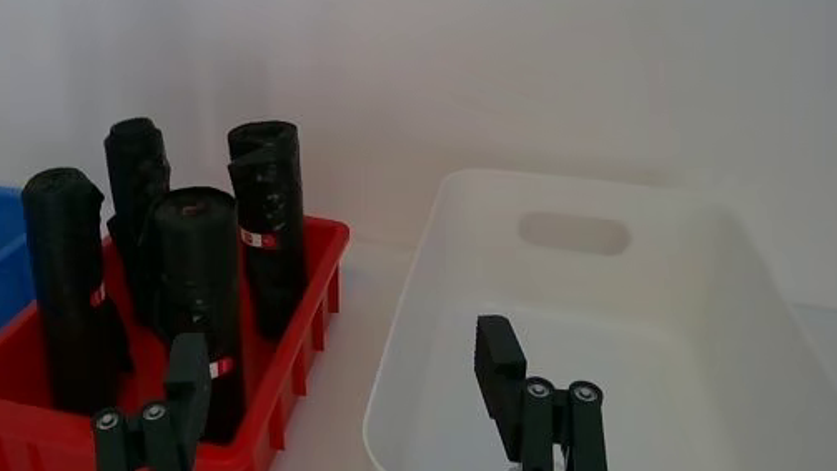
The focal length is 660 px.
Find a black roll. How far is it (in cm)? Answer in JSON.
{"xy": [193, 218], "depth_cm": 33.1}
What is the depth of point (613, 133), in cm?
51.7
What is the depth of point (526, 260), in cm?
49.8
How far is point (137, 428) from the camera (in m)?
0.14
